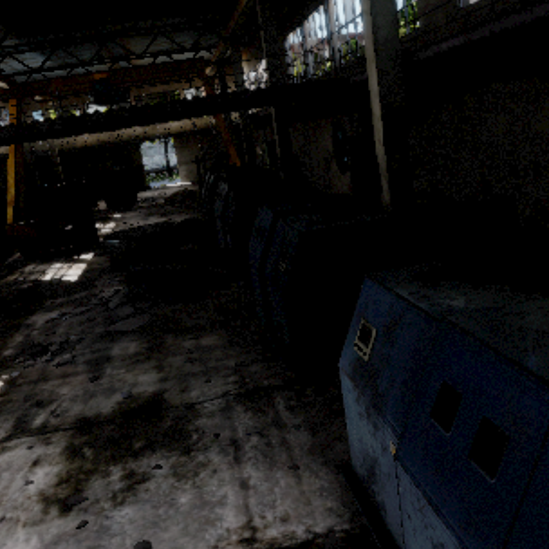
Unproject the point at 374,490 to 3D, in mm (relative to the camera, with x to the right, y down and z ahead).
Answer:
(756, 1652, 4585)

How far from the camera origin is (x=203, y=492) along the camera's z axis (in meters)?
5.25

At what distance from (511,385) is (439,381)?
60cm

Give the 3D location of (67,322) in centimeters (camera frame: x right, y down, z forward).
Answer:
(-410, 93, 1124)

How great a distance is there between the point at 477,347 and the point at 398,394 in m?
0.99

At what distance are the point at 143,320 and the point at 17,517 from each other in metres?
5.59

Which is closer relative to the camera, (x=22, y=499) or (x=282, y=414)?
(x=22, y=499)

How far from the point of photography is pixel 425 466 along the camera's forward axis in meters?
3.21

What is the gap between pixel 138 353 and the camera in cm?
899

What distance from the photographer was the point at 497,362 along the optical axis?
2.84 metres

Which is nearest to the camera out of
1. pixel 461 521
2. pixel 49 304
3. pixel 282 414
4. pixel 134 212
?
pixel 461 521

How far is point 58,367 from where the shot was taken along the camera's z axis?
8836mm

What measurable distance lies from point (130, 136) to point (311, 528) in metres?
45.8

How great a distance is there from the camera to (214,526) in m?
4.78

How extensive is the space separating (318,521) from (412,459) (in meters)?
1.68

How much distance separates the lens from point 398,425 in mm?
3791

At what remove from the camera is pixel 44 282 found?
13.8 metres

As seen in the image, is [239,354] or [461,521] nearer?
[461,521]

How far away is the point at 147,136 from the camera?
4684 centimetres

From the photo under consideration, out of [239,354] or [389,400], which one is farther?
[239,354]

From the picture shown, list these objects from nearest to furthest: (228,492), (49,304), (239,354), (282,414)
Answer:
(228,492) < (282,414) < (239,354) < (49,304)

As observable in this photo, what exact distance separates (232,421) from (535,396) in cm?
436

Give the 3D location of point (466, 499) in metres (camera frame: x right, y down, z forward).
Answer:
(0.89, 1.05, 2.82)
